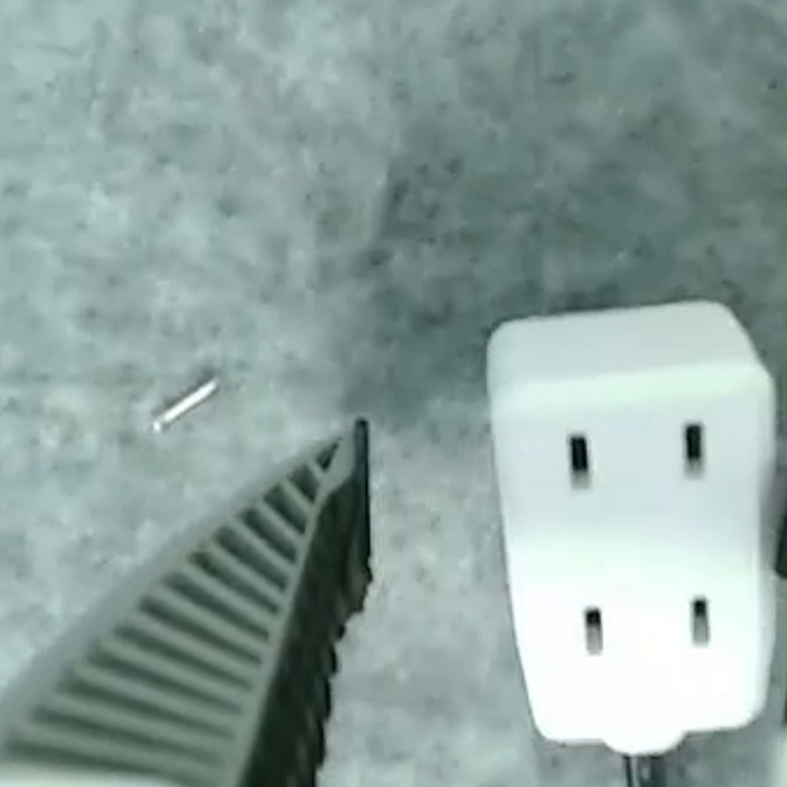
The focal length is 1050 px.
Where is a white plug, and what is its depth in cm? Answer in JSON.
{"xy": [634, 417], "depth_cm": 10.1}
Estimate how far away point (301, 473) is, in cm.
11.3
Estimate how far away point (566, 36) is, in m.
0.115
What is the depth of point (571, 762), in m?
0.147
